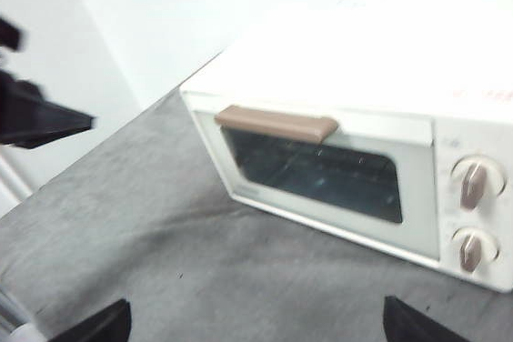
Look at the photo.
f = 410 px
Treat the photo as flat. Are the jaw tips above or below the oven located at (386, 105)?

below

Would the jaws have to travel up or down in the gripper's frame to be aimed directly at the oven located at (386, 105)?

up

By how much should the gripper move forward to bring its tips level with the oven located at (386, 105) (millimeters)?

approx. 221 mm

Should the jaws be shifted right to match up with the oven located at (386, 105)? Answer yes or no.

yes

